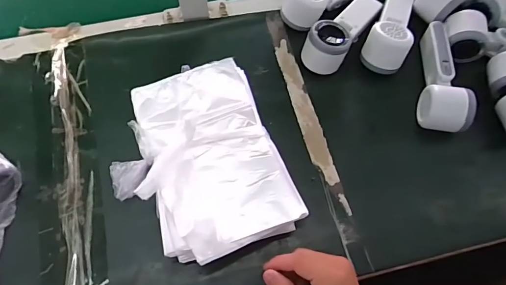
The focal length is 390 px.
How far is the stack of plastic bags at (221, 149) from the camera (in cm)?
45.8
